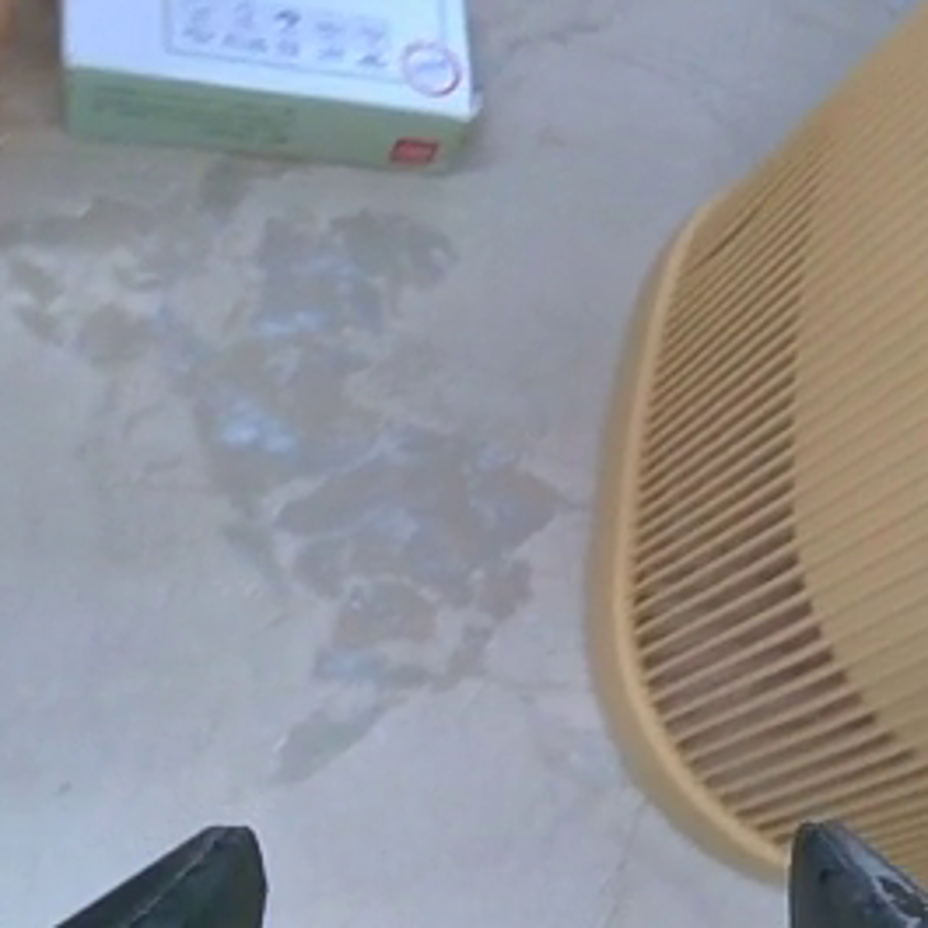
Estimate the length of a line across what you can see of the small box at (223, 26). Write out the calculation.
Actual span ≈ 10.9 cm
Opposite edges: (64, 11), (465, 50)
Apparent span = √((465 − 64)² + (50 − 11)²) = 403 px
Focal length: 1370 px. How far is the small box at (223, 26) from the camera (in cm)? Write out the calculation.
Distance from the camera = focal length × actual span ÷ apparent span = 1370 × 10.9 ÷ 403 = 37.1 cm
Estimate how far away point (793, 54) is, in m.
0.487
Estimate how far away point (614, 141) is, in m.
0.448
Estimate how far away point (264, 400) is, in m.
0.381
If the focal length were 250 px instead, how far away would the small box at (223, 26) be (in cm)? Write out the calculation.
Distance from the camera = focal length × actual span ÷ apparent span = 250 × 10.9 ÷ 403 = 6.8 cm
